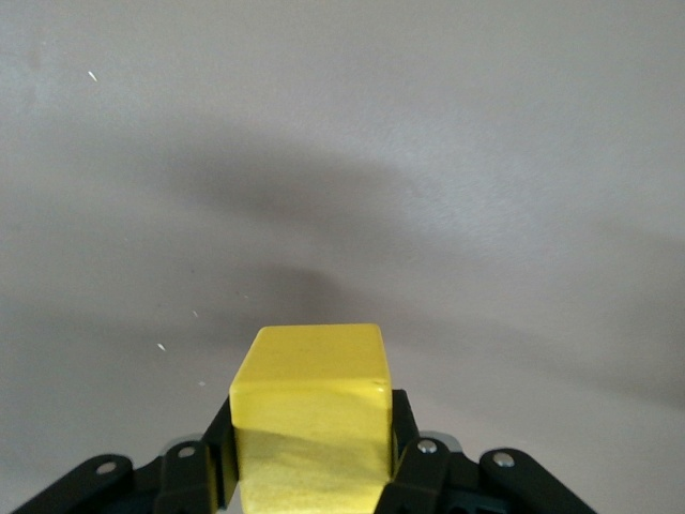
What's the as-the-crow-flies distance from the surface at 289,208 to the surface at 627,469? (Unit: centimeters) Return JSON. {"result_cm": 28.1}
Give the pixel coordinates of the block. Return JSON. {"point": [310, 412]}
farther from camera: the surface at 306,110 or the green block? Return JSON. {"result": null}
